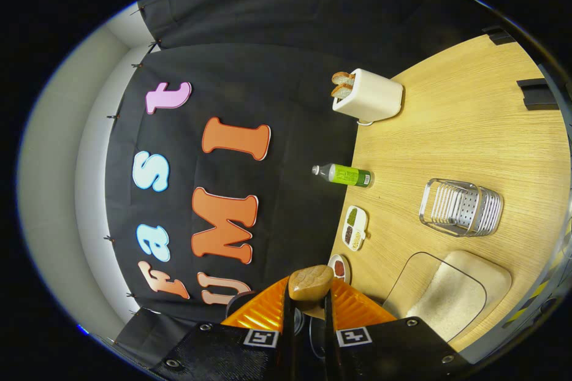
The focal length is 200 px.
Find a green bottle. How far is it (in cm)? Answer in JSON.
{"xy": [337, 173], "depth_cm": 58.9}
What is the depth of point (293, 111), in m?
0.773
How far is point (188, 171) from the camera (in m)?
0.751
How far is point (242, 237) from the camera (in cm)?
83.4
